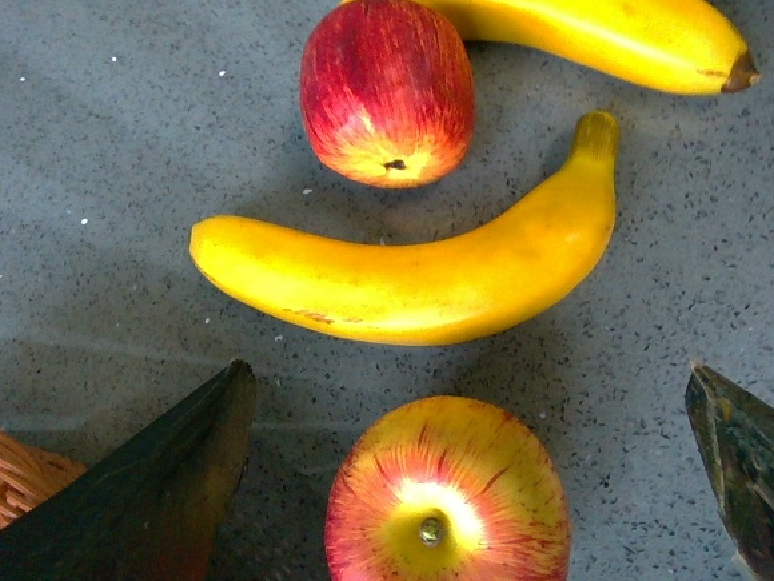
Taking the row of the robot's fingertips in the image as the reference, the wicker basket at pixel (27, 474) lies below it.
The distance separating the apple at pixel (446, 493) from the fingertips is 5.6 centimetres.
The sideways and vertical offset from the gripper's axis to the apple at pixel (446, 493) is 0.1 centimetres left and 5.4 centimetres down.
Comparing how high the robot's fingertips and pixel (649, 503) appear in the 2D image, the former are higher.
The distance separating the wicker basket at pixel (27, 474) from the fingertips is 16.1 centimetres.
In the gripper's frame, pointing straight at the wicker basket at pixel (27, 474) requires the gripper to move down.
